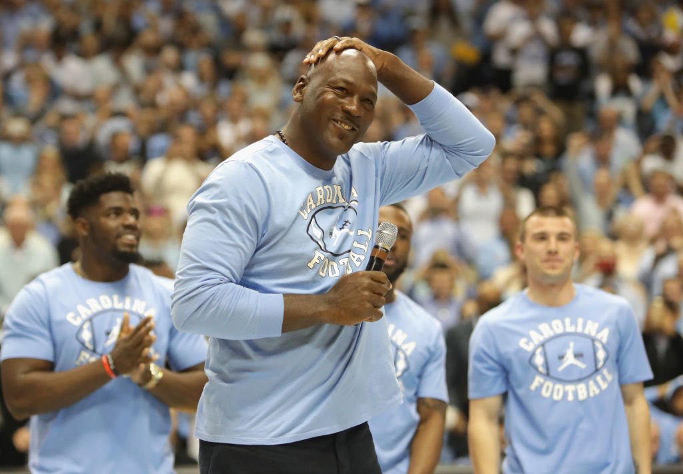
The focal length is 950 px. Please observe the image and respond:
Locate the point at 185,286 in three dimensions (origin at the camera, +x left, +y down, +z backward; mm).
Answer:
(435, 137, -2631)

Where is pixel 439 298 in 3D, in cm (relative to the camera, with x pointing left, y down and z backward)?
(-87, 54, -838)

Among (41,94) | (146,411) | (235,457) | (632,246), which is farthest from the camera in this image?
(41,94)

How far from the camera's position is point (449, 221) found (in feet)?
32.7

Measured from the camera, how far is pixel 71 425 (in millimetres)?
3998

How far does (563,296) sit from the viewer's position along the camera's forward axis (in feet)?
15.0

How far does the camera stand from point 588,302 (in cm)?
454

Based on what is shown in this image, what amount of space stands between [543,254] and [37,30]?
10.5 meters

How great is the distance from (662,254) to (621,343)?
4.99 meters

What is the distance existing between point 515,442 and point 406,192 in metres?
1.66

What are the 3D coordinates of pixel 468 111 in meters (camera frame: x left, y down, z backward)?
(-0.43, -0.43, -3.22)

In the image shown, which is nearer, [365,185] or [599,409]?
[365,185]

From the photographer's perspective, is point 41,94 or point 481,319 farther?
point 41,94

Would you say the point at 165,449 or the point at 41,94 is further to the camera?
the point at 41,94

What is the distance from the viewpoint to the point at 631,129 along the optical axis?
12422 millimetres

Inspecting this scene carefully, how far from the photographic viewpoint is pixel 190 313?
2621 millimetres

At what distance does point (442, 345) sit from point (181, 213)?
595cm

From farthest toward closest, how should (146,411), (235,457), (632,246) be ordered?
(632,246) > (146,411) > (235,457)

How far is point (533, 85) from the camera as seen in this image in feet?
44.0

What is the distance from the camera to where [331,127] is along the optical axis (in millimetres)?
2828

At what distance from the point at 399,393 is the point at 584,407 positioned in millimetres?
1601

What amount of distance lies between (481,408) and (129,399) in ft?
5.31

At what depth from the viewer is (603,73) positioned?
43.2 ft
